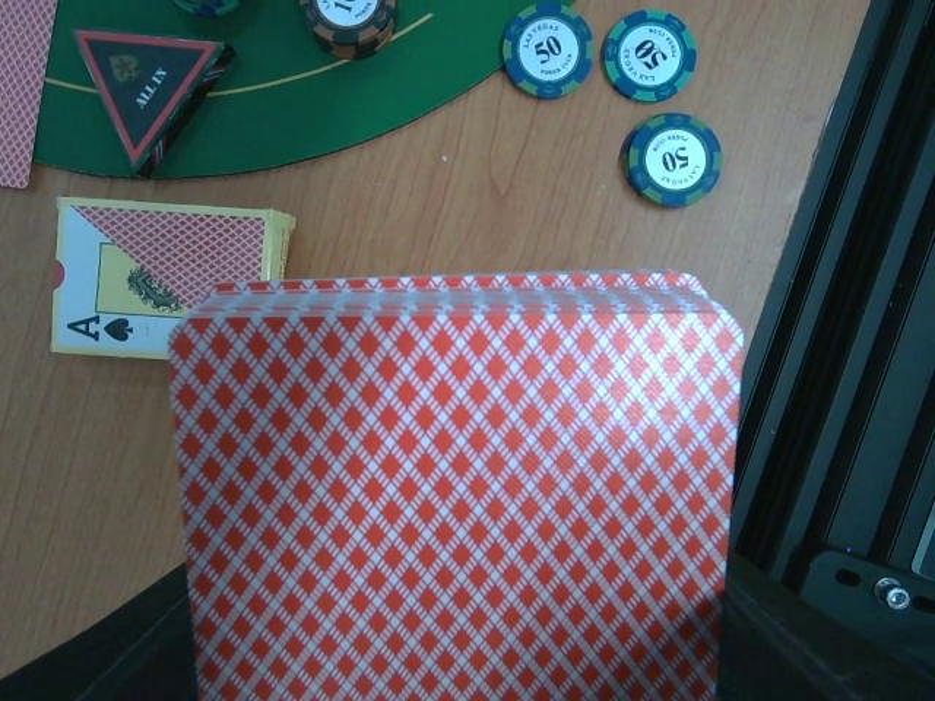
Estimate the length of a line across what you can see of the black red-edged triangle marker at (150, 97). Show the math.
Real size ≈ 5.8 cm
Endpoints: (143, 175), (156, 37)
Size in pixels = √((156 - 143)² + (175 - 37)²) = 139 px
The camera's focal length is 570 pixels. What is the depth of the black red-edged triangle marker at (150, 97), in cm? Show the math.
Distance from the camera = focal length × real size / size in pixels = 570 × 5.8 / 139 = 23.8 cm
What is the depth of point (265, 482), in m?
0.062
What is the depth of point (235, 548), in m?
0.063
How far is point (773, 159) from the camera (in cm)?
24.8
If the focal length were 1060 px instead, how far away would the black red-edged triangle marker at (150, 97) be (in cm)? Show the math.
Distance from the camera = focal length × real size / size in pixels = 1060 × 5.8 / 139 = 44.2 cm
